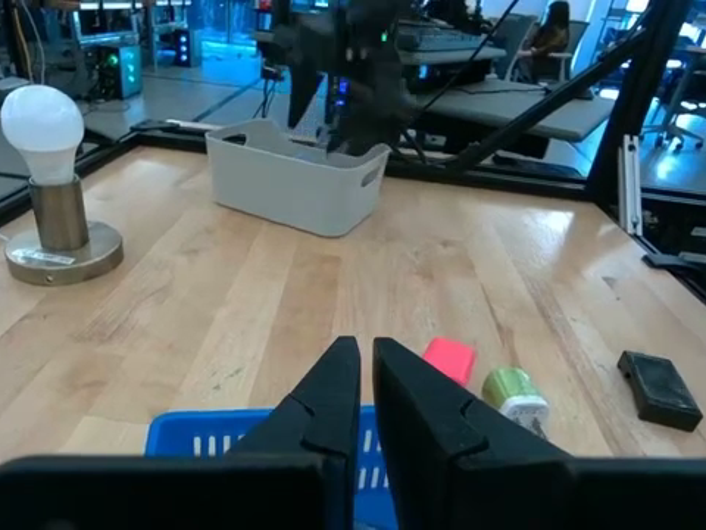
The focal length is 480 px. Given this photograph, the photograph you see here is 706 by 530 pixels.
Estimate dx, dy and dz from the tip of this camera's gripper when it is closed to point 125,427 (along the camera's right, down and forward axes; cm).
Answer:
(-13.9, 7.8, 16.6)

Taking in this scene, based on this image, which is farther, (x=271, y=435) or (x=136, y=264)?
(x=136, y=264)

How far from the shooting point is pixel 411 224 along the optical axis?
23.81 inches

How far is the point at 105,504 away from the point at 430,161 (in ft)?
2.589

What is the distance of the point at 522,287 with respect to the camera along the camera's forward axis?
0.496 meters

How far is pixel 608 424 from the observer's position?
337mm

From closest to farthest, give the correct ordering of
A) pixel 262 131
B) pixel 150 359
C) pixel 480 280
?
pixel 150 359, pixel 480 280, pixel 262 131

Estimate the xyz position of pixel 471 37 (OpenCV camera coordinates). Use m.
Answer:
(0.321, -0.620, 1.325)

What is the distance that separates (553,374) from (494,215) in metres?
0.330

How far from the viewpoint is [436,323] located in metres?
0.418

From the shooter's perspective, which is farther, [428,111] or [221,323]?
[428,111]

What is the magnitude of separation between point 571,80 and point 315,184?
0.452 metres

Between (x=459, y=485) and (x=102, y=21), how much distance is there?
542.2 cm

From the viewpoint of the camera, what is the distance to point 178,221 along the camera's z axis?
0.528 m

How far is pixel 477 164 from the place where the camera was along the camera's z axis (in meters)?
0.795

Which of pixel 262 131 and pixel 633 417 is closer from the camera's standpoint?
pixel 633 417

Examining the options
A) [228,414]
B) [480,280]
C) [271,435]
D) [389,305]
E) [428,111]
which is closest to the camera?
[271,435]

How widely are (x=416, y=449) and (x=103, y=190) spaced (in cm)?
60.8

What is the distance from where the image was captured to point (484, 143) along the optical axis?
772 millimetres

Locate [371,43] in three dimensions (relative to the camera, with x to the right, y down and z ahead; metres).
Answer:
(0.018, -0.229, 0.495)

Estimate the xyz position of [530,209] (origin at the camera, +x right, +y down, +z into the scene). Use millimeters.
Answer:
(256, -80, 711)

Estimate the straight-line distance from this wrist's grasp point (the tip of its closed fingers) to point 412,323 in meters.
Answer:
0.308

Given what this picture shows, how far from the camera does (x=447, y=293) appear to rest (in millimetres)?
467

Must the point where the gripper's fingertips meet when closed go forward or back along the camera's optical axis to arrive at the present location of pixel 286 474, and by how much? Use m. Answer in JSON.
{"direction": "back", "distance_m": 0.075}

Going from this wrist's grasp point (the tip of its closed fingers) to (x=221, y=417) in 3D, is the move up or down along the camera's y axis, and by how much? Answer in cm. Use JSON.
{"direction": "down", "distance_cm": 5.3}

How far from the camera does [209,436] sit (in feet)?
0.725

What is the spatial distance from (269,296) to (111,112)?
439.0 cm
